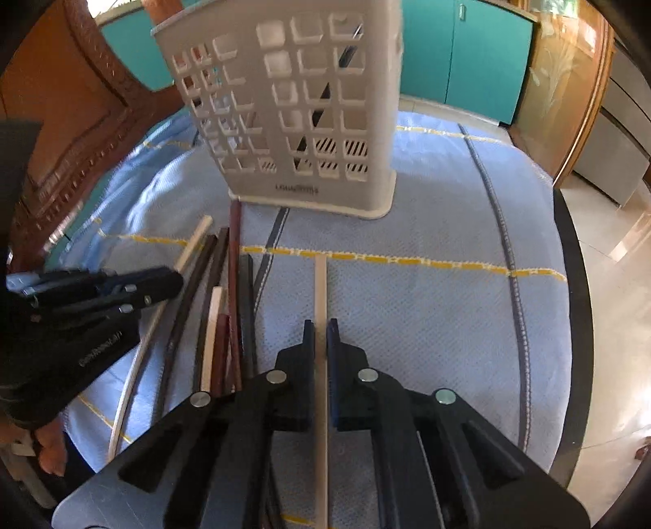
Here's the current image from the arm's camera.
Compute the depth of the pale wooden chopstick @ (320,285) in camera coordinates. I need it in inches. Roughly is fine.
Around 6 in.

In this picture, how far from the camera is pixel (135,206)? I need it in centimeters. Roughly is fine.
21 cm or so.

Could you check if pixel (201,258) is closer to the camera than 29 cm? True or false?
true

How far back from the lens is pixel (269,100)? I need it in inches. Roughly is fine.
It's roughly 4 in from the lens.

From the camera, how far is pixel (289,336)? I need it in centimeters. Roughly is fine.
Pixel (289,336) sits about 13 cm away.

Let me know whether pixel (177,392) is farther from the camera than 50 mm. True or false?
true

